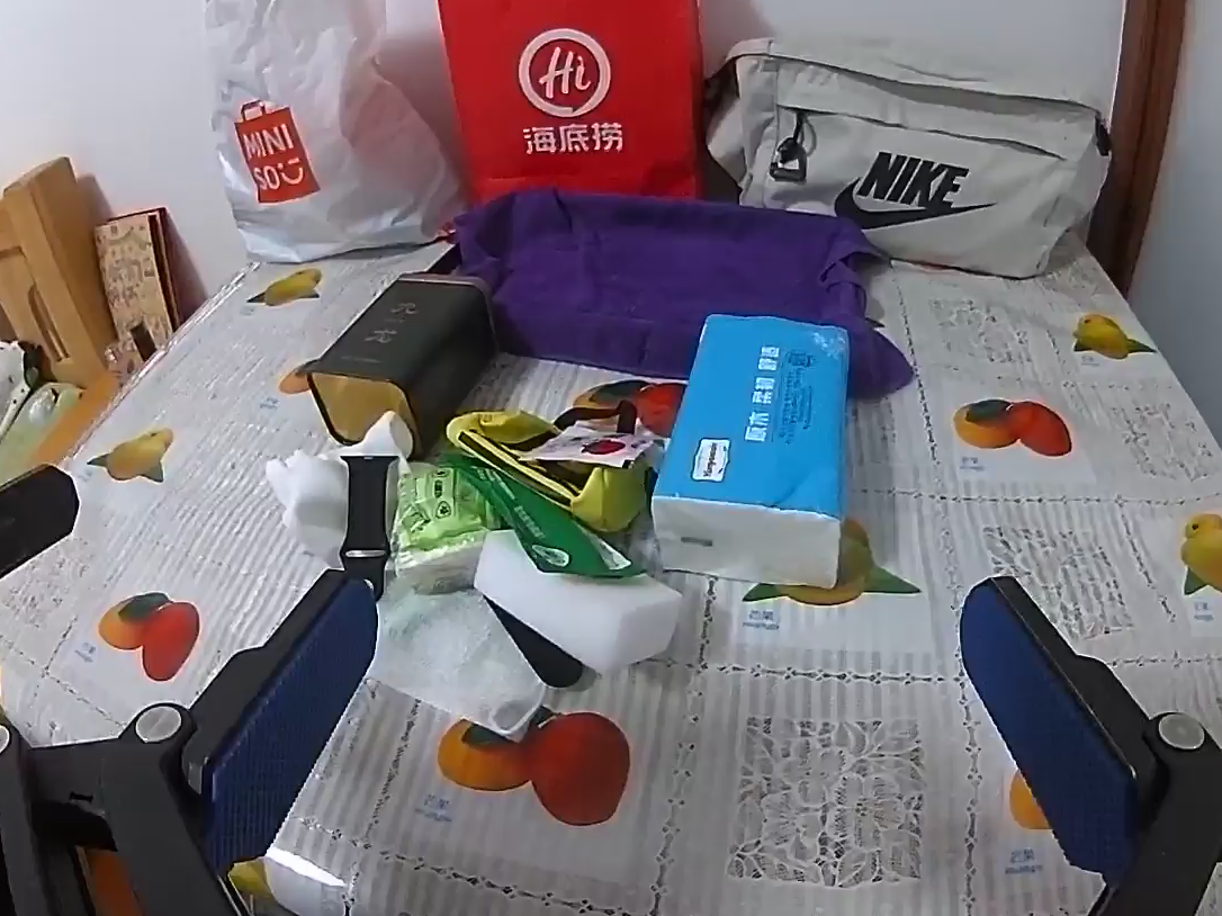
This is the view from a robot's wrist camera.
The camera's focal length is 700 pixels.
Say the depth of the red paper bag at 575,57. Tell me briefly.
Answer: Close to 575 mm.
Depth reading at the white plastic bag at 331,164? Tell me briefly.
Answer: I'd estimate 563 mm.
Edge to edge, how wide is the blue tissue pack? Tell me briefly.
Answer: About 85 mm, judging by the image.
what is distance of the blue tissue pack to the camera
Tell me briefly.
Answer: About 317 mm.
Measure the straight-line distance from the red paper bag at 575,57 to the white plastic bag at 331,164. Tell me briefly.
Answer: They're about 244 mm apart.
